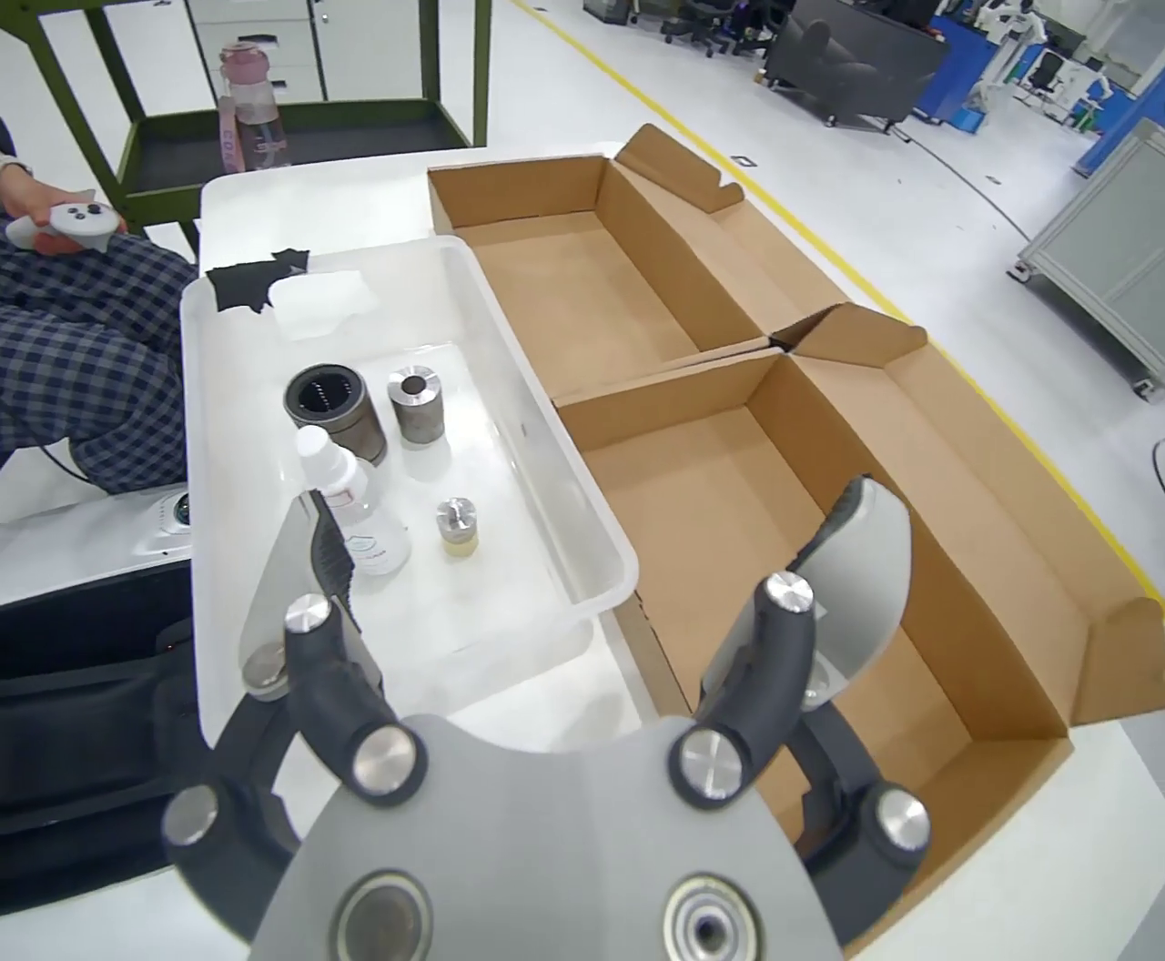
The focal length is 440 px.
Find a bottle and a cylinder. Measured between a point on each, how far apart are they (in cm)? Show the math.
Bottle: pixel (349, 509), depth: about 22.3 cm
Cylinder: pixel (418, 406), depth: about 31.2 cm
Difference in the image plane: about 6.5 cm
Depth difference = 31.2 - 22.3 = 8.9 cm
Straight-line distance = sqrt(difference in the image plane^2 + depth difference^2) = sqrt(6.5^2 + 8.9^2) = 11.0 cm
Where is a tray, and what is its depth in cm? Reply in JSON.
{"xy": [536, 401], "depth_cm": 26.5}
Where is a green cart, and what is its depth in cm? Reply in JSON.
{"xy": [352, 115], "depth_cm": 96.5}
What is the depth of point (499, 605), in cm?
29.8
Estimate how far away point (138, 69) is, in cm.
195.7
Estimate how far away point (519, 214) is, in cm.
51.5
